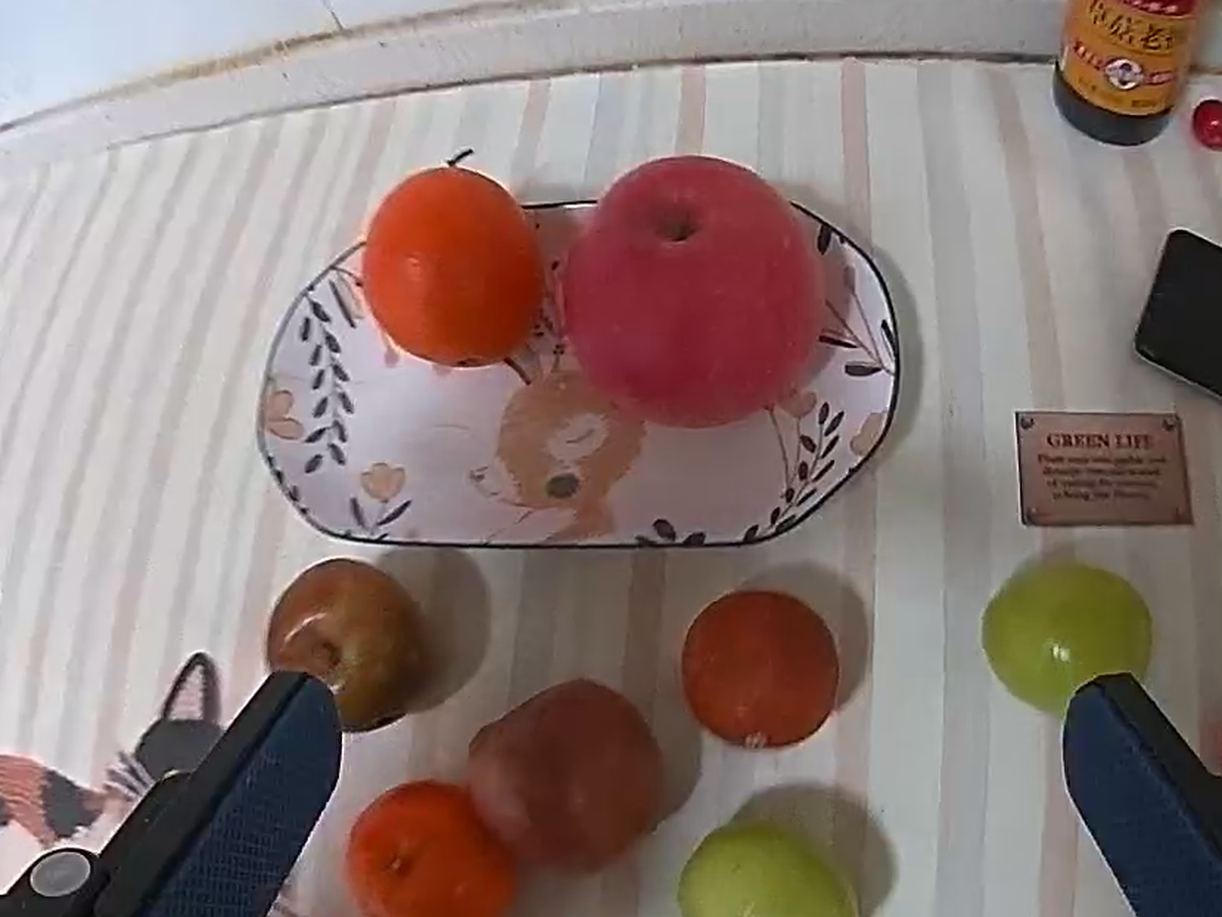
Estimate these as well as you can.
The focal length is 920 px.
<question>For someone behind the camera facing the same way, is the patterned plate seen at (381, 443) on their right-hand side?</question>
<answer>no</answer>
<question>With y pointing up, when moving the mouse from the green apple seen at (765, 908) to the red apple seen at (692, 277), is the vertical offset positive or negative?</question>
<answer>positive</answer>
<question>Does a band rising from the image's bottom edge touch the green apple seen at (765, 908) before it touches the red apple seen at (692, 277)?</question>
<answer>yes</answer>
